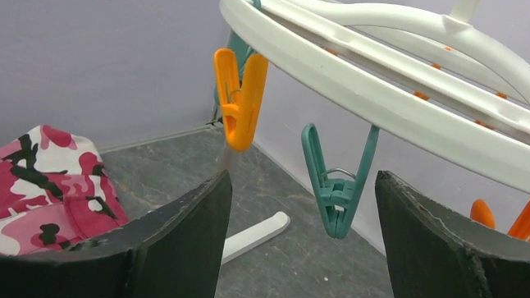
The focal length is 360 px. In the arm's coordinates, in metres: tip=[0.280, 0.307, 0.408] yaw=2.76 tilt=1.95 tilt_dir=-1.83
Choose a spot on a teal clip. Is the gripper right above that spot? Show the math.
Teal clip: at (333, 190)
Going straight down, the gripper lands: below the image
Error right in the image ≈ 0.017 m
Error up in the image ≈ 0.008 m
Image right, in the arm's axes = (cos(yaw), sin(yaw)) = (cos(2.76), sin(2.76)) = (-0.928, 0.372)
Image up, in the arm's axes = (-sin(yaw), cos(yaw)) = (-0.372, -0.928)
Move = error right · image right + error up · image up = 0.017 · (-0.928, 0.372) + 0.008 · (-0.372, -0.928) = (-0.019, -0.001) m
Goal = tip + move = (0.280, 0.307) + (-0.019, -0.001) = (0.261, 0.306) m
Distance to move = √((-0.019)² + (-0.001)²) = 0.019 m
Lined up (within 0.02 m)? 0.019 < 0.02, so yes
